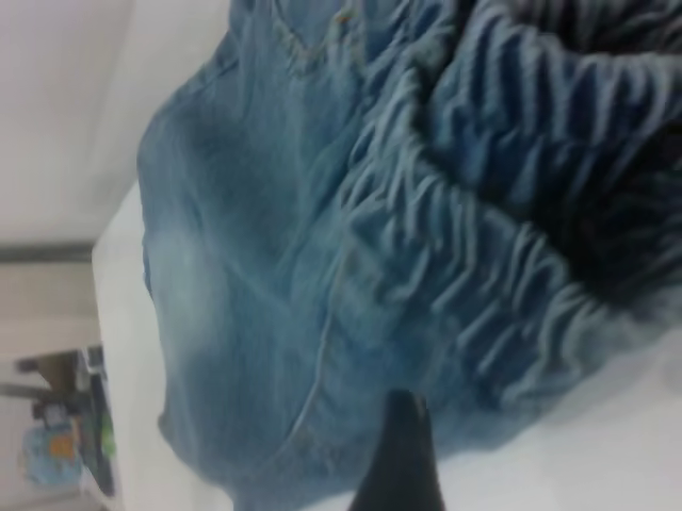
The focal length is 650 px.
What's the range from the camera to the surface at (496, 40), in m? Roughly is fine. about 0.12 metres
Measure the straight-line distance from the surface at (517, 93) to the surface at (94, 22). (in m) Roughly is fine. about 0.43 metres
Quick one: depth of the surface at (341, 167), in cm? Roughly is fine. about 19 centimetres
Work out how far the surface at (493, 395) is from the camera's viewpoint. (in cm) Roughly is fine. about 15 centimetres
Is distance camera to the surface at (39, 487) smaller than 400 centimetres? yes
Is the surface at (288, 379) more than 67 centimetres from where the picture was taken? no
